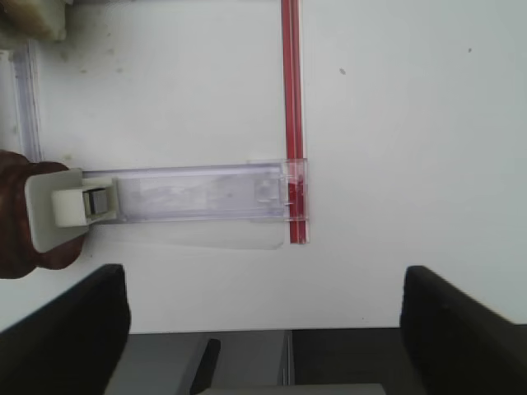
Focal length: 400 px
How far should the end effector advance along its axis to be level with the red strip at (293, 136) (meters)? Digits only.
0.141
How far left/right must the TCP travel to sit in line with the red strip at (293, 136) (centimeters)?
1.8 to the right
